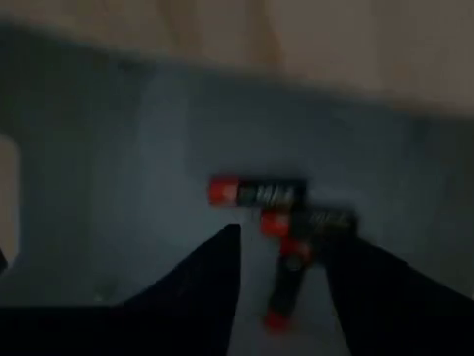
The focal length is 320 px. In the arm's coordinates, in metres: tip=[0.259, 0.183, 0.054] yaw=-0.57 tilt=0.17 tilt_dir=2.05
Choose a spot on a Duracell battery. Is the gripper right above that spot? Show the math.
Duracell battery: at (234, 192)
Where the gripper would land: (290, 185)
Offset right in the image ≈ -0.028 m
Offset up in the image ≈ -0.004 m
Image right, in the arm's axes = (cos(yaw), sin(yaw)) = (cos(-0.57), sin(-0.57)) = (0.842, -0.540)
Image up, in the arm's axes = (-sin(yaw), cos(yaw)) = (0.540, 0.842)
Move = offset right * image right + offset up * image up = -0.028 * (0.842, -0.540) + (-0.004) * (0.540, 0.842) = (-0.026, 0.012) m
Goal = tip + move = (0.259, 0.183) + (-0.026, 0.012) = (0.233, 0.195) m
Distance to move = sqrt((-0.026)^2 + 0.012^2) = 0.029 m
Lined up (within 0.02 m)? 0.029 >= 0.02, so no
